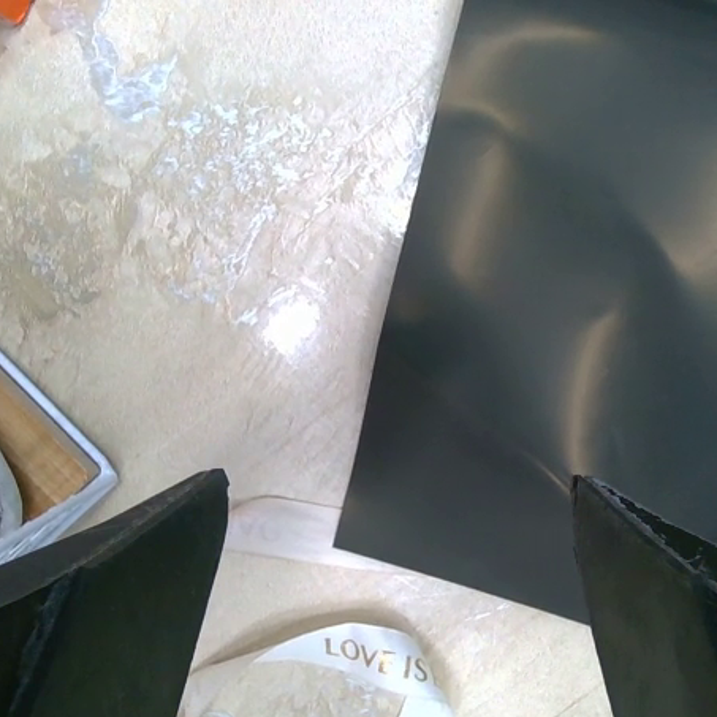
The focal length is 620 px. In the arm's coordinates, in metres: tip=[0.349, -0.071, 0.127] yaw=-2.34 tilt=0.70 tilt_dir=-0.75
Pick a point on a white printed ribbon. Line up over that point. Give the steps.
White printed ribbon: at (383, 657)
Going straight down, the gripper lands at: (412, 406)
Offset right in the image ~ -0.012 m
Offset up in the image ~ -0.107 m
Image right, in the arm's axes = (cos(yaw), sin(yaw)) = (cos(-2.34), sin(-2.34)) = (-0.696, -0.718)
Image up, in the arm's axes = (-sin(yaw), cos(yaw)) = (0.718, -0.696)
Move = offset right * image right + offset up * image up = -0.012 * (-0.696, -0.718) + (-0.107) * (0.718, -0.696) = (-0.068, 0.083) m
Goal = tip + move = (0.349, -0.071) + (-0.068, 0.083) = (0.281, 0.012) m
Distance to move = sqrt((-0.068)**2 + 0.083**2) = 0.107 m
Lined up to begin with (within 0.02 m)? 0.107 >= 0.02, so no
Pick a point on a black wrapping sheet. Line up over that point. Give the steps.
Black wrapping sheet: at (662, 284)
Going straight down, the gripper lands at: (412, 406)
Offset right in the image ~ 0.103 m
Offset up in the image ~ 0.051 m
Image right, in the arm's axes = (cos(yaw), sin(yaw)) = (cos(-2.34), sin(-2.34)) = (-0.696, -0.718)
Image up, in the arm's axes = (-sin(yaw), cos(yaw)) = (0.718, -0.696)
Move = offset right * image right + offset up * image up = 0.103 * (-0.696, -0.718) + 0.051 * (0.718, -0.696) = (-0.035, -0.109) m
Goal = tip + move = (0.349, -0.071) + (-0.035, -0.109) = (0.314, -0.180) m
Distance to move = sqrt((-0.035)**2 + (-0.109)**2) = 0.114 m
Lined up to begin with (within 0.02 m)? 0.114 >= 0.02, so no
